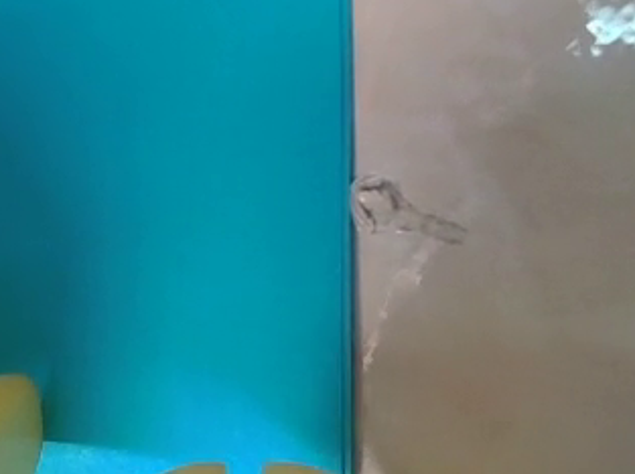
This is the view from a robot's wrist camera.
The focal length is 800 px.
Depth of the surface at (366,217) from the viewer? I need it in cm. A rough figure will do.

Looks like 9 centimeters.

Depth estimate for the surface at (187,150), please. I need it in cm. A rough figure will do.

10 centimeters, roughly.

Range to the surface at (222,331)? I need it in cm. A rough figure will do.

Somewhere near 11 centimeters.

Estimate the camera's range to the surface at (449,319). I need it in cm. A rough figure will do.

9 centimeters from the camera.

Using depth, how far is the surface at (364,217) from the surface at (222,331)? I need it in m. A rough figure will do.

About 0.03 meters, straight-line.

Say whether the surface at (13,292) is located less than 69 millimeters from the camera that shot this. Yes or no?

No.

